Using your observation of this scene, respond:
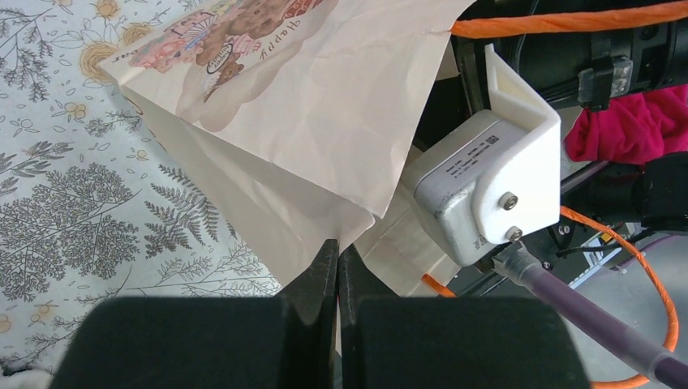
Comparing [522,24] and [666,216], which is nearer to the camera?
[522,24]

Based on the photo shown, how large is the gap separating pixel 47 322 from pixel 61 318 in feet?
0.033

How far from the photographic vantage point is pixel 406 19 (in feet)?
0.402

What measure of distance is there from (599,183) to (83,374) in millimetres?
573

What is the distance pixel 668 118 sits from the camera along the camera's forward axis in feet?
1.499

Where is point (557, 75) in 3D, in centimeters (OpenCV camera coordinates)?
(9.0, -5.2, 14.6)

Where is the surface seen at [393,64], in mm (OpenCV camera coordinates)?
(17, -46, 120)

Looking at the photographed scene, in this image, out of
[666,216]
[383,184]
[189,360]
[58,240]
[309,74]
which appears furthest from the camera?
[666,216]

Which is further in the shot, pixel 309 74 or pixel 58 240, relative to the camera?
pixel 58 240

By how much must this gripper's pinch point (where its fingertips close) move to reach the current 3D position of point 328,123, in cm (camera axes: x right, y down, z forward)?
(-0.4, -4.6, -2.2)

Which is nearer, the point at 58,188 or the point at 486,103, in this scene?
the point at 486,103

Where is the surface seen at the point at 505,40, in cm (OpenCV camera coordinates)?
(6.4, -6.4, 14.0)

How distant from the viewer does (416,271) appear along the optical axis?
21.1cm

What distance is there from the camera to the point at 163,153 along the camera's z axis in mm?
338

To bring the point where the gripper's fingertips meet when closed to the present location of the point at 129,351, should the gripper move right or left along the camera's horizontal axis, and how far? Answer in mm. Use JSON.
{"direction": "left", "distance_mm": 17}

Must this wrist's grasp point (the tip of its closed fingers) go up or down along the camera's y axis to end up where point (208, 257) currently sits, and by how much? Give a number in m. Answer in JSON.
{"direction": "down", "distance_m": 0.040}

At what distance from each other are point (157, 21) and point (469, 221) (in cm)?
37.6

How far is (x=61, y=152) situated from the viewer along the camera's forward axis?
0.314m

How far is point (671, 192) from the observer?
14.79 inches

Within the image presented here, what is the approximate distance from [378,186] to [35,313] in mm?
350

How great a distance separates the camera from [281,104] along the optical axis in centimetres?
14.0

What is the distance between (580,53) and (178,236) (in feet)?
1.108

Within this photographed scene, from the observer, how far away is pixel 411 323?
3.2 centimetres

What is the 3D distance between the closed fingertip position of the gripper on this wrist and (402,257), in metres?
0.075

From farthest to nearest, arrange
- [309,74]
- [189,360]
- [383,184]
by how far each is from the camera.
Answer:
[309,74]
[383,184]
[189,360]

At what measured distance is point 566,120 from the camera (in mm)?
187

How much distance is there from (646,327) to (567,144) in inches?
11.65
